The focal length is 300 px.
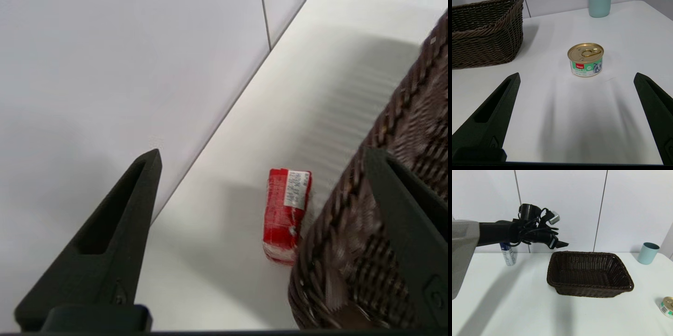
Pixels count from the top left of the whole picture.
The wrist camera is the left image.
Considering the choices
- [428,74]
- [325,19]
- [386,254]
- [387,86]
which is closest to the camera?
[428,74]

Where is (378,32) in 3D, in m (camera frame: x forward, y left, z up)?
(0.331, -0.175, 0.154)

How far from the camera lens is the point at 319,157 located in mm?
288

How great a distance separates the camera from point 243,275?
0.861 feet

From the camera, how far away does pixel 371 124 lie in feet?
0.941

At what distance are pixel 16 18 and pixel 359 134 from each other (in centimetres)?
27.4

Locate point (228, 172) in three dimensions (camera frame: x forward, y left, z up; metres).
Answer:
(0.308, -0.005, -0.005)

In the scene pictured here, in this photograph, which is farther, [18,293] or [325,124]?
[325,124]

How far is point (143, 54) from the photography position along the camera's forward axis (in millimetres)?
231

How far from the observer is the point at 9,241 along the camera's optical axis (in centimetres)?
21.5

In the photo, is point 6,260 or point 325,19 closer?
point 6,260

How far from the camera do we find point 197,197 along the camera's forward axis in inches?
12.03

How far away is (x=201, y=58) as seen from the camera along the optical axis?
28.0 centimetres

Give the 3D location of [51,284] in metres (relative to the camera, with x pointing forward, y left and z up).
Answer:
(0.068, 0.038, -0.026)

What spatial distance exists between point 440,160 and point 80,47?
0.287 metres

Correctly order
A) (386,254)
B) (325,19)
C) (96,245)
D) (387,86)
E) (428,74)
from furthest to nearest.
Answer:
1. (325,19)
2. (387,86)
3. (386,254)
4. (428,74)
5. (96,245)

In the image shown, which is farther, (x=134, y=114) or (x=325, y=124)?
(x=325, y=124)

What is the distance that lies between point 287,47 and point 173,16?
0.550ft

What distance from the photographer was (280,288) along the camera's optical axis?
0.249 metres

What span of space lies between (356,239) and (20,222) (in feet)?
0.813

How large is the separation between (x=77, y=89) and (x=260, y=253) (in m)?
0.192

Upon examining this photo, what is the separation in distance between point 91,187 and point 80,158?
2.9cm

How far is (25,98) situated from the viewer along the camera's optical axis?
18.4cm
